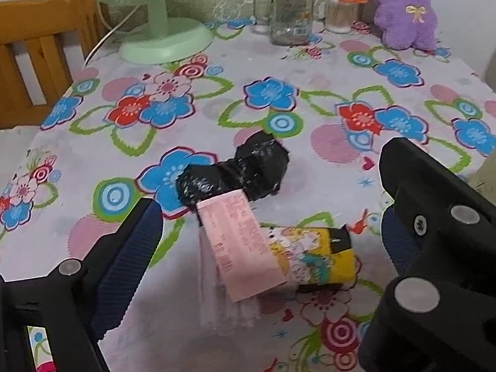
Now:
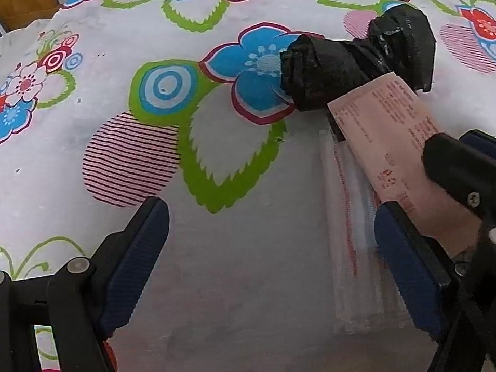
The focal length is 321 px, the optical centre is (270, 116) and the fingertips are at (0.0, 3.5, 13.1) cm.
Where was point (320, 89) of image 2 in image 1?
[199, 198]
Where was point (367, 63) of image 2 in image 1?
[230, 178]
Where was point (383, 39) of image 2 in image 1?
[242, 161]
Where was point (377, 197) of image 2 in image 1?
[215, 258]
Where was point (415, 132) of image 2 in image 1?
[242, 224]
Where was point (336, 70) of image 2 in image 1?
[208, 186]
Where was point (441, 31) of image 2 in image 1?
[311, 134]
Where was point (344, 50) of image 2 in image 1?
[217, 171]
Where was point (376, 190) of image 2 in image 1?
[214, 254]
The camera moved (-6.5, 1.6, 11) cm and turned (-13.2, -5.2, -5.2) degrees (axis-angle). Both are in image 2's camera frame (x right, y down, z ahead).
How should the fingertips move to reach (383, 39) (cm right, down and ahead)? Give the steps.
Match in image 1: (242, 161)
Lens distortion: too large to triangulate
Depth by eye: about 17.1 cm
Right of the camera: about 6.4 cm
Down from the camera: about -4.4 cm
Offset = (right, down, depth) - fingertips = (6.4, -4.4, 17.1) - (0.0, 3.5, 13.1) = (6.4, -7.9, 4.0) cm
Between the fingers? no
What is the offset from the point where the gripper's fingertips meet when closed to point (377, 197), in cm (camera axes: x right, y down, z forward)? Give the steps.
Match in image 1: (215, 258)
Lens distortion: too large to triangulate
Depth by eye: about 14.5 cm
Right of the camera: about 5.2 cm
Down from the camera: about 3.9 cm
Offset = (right, down, depth) - fingertips = (5.2, 3.9, 14.5) - (0.0, 3.5, 13.1) = (5.2, 0.4, 1.4) cm
Between the fingers? no
